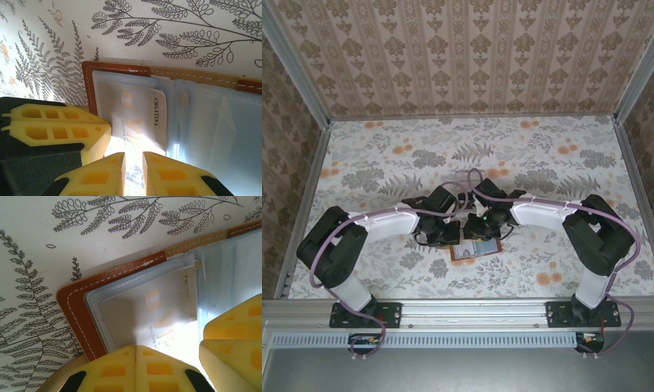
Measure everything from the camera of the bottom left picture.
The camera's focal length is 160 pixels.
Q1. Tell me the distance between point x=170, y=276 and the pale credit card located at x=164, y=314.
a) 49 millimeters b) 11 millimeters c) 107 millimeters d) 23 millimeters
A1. d

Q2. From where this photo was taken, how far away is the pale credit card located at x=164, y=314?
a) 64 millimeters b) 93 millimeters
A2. b

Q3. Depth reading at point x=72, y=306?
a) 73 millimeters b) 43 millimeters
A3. a

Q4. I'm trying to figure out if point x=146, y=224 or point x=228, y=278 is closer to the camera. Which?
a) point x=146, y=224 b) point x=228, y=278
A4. a

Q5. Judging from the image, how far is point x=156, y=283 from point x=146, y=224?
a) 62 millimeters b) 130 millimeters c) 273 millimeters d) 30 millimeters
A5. d

